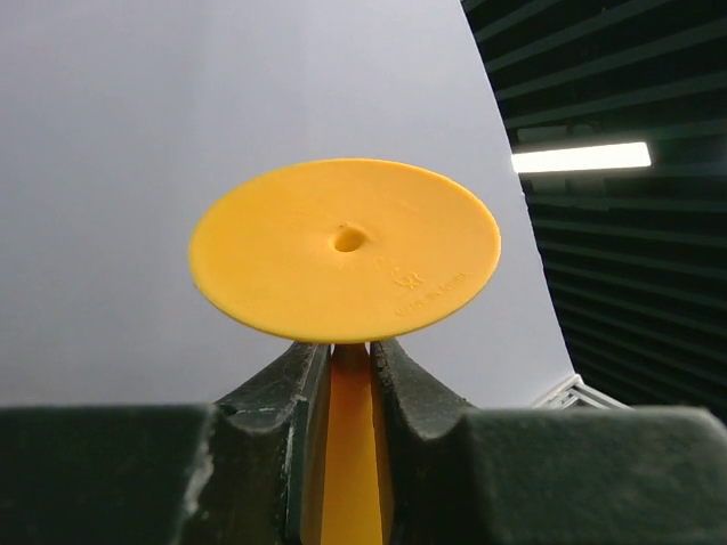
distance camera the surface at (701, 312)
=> 8.0ft
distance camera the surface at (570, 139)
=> 8.2ft
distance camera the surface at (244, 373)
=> 1.9ft
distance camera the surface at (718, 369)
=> 8.2ft
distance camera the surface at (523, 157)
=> 9.1ft
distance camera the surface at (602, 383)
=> 11.2ft
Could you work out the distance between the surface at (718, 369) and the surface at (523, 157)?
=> 5.3ft
